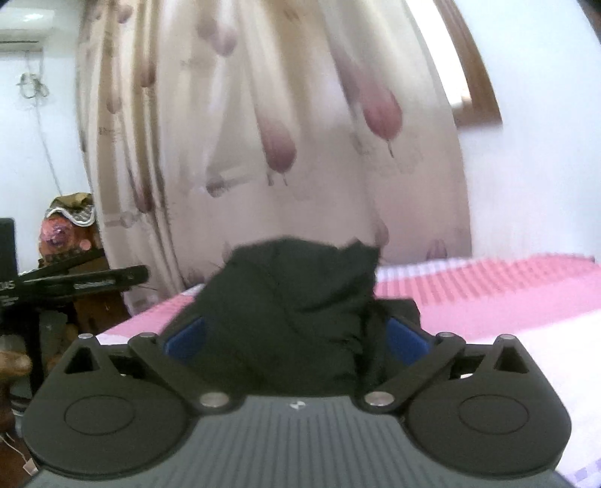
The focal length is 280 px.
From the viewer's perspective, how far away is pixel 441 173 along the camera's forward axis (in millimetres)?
568

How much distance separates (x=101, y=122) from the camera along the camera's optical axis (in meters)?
0.97

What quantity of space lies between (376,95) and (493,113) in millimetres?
288

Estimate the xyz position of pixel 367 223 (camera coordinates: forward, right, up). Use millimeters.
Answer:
(684, 164, 79)

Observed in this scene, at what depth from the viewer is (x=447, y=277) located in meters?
0.52

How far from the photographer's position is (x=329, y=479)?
0.04m

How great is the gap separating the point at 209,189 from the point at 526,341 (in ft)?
2.93

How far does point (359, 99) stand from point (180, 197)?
24.64 inches

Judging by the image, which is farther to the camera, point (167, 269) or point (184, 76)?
point (167, 269)

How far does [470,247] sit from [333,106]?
0.47 m

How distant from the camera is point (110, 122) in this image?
1.01 m

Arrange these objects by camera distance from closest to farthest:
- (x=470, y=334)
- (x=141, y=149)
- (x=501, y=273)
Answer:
(x=470, y=334), (x=501, y=273), (x=141, y=149)

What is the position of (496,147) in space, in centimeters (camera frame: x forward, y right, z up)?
(51.1, 46.0, 25.5)

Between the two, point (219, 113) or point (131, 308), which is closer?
point (219, 113)

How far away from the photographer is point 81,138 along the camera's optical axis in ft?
3.43

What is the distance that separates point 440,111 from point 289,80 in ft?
1.24

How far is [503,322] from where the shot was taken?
0.31m

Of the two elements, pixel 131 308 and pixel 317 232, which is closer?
pixel 317 232

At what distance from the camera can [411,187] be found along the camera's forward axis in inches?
23.36

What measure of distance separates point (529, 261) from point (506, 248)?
0.08m

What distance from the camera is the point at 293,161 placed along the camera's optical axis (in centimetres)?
66.4

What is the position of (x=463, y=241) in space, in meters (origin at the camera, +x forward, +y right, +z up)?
(0.599, 0.389, 0.032)

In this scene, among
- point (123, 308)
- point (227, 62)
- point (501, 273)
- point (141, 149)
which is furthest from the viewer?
point (123, 308)
